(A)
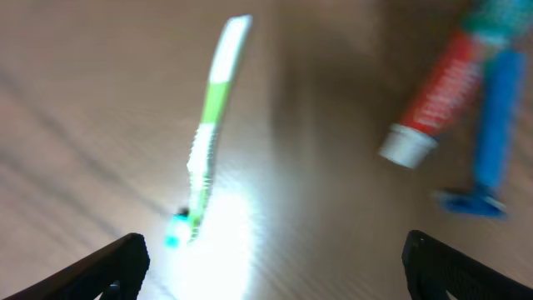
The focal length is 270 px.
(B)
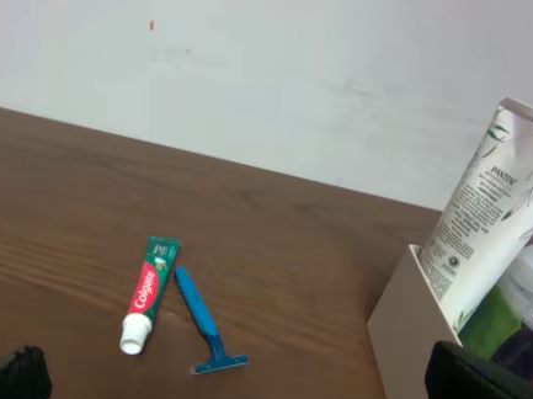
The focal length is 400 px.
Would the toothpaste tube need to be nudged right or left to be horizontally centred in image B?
Right.
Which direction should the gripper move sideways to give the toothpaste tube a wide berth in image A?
Left.
